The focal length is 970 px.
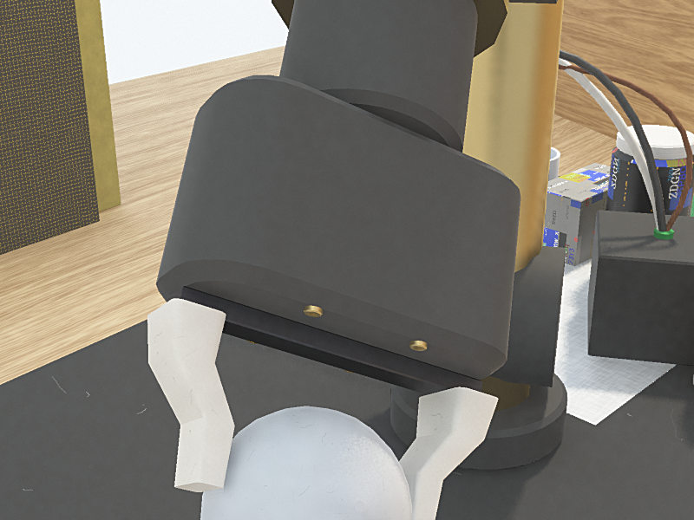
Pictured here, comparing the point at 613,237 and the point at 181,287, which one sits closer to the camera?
the point at 181,287

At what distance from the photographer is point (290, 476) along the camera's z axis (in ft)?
0.789

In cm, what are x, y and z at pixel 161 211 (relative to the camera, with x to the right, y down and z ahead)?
(-74.5, -19.4, 391.0)

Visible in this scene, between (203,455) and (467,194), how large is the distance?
10.9 cm

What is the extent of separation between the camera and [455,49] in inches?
11.75

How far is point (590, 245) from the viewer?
1061mm

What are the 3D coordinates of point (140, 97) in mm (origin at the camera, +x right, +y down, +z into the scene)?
(-1197, -945, 5644)

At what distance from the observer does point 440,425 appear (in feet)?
0.949

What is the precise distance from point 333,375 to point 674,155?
0.396 meters

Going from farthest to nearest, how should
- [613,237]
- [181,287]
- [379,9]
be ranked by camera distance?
[613,237]
[379,9]
[181,287]

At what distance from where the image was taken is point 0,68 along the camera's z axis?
3.320 m

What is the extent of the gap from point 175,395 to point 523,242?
46.1 centimetres

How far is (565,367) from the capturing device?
0.850 metres

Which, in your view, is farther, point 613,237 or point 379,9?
point 613,237

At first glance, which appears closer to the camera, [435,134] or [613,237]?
[435,134]

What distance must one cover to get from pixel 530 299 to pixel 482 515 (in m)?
0.152

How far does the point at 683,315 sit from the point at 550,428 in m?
0.197

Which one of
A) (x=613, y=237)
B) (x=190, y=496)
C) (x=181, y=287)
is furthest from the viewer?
(x=613, y=237)

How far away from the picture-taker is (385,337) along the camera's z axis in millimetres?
274

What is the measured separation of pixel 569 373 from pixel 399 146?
60.3 cm

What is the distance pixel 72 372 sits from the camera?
2.784 feet

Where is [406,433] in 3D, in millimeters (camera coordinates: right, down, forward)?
(45, 131, 733)

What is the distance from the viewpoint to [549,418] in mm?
716
